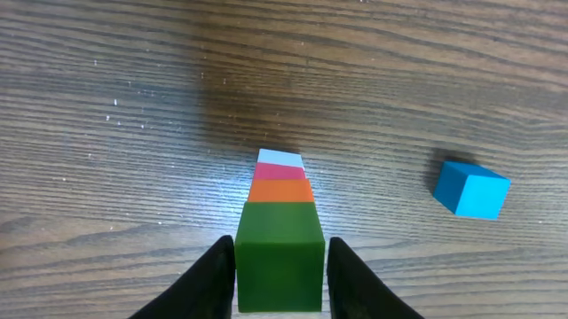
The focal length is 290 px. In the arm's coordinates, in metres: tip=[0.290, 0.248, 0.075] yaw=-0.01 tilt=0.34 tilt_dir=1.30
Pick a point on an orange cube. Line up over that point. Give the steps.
Orange cube: pixel (280, 191)
Spot straight below the gripper: (285, 248)
Offset right in the picture ≈ -0.002 m
Offset up in the picture ≈ 0.012 m
Picture right, in the arm's axes = (cos(yaw), sin(yaw)) = (cos(-0.01), sin(-0.01)) = (1.000, -0.010)
Picture up, in the arm's axes = (-sin(yaw), cos(yaw)) = (0.010, 1.000)
Move = offset right · picture right + offset up · picture up = -0.002 · (1.000, -0.010) + 0.012 · (0.010, 1.000) = (-0.002, 0.012) m
New position = tip + move = (0.290, 0.248) + (-0.002, 0.012) = (0.288, 0.260) m
Distance to move = √((-0.002)² + 0.012²) = 0.012 m
Lined up before moving (within 0.02 m)? 0.012 < 0.02, so yes
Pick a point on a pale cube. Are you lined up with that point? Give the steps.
Pale cube: pixel (280, 159)
Spot straight below the gripper: (285, 248)
Offset right in the picture ≈ -0.002 m
Offset up in the picture ≈ 0.012 m
Picture right, in the arm's axes = (cos(yaw), sin(yaw)) = (cos(-0.01), sin(-0.01)) = (1.000, -0.010)
Picture up, in the arm's axes = (-sin(yaw), cos(yaw)) = (0.010, 1.000)
Move = offset right · picture right + offset up · picture up = -0.002 · (1.000, -0.010) + 0.012 · (0.010, 1.000) = (-0.002, 0.012) m
New position = tip + move = (0.290, 0.248) + (-0.002, 0.012) = (0.288, 0.260) m
Distance to move = √((-0.002)² + 0.012²) = 0.012 m
Lined up (within 0.02 m)? 0.012 < 0.02, so yes
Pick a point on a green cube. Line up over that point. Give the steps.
Green cube: pixel (277, 252)
Spot straight below the gripper: (285, 248)
Offset right in the picture ≈ -0.003 m
Offset up in the picture ≈ 0.005 m
Picture right, in the arm's axes = (cos(yaw), sin(yaw)) = (cos(-0.01), sin(-0.01)) = (1.000, -0.010)
Picture up, in the arm's axes = (-sin(yaw), cos(yaw)) = (0.010, 1.000)
Move = offset right · picture right + offset up · picture up = -0.003 · (1.000, -0.010) + 0.005 · (0.010, 1.000) = (-0.003, 0.005) m
New position = tip + move = (0.290, 0.248) + (-0.003, 0.005) = (0.287, 0.253) m
Distance to move = √((-0.003)² + 0.005²) = 0.006 m
Lined up before moving (within 0.02 m)? 0.006 < 0.02, so yes
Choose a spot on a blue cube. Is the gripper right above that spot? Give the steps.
Blue cube: pixel (471, 188)
Spot straight below the gripper: (285, 248)
Offset right in the picture ≈ 0.106 m
Offset up in the picture ≈ -0.006 m (measured parallel to the ground, though from here the point appears above the landing spot)
Picture right, in the arm's axes = (cos(yaw), sin(yaw)) = (cos(-0.01), sin(-0.01)) = (1.000, -0.010)
Picture up, in the arm's axes = (-sin(yaw), cos(yaw)) = (0.010, 1.000)
Move = offset right · picture right + offset up · picture up = 0.106 · (1.000, -0.010) + (-0.006) · (0.010, 1.000) = (0.106, -0.007) m
New position = tip + move = (0.290, 0.248) + (0.106, -0.007) = (0.396, 0.241) m
Distance to move = √(0.106² + (-0.007)²) = 0.106 m
Lined up (within 0.02 m)? 0.106 ≥ 0.02, so no
